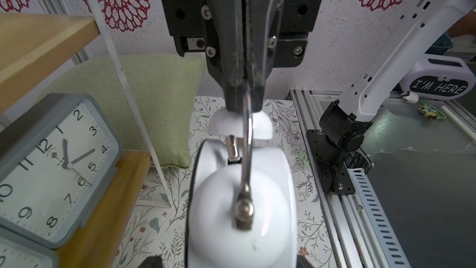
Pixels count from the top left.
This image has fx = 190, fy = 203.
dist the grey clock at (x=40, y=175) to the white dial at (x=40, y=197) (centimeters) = 2
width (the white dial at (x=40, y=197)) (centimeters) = 8
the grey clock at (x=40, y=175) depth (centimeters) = 18
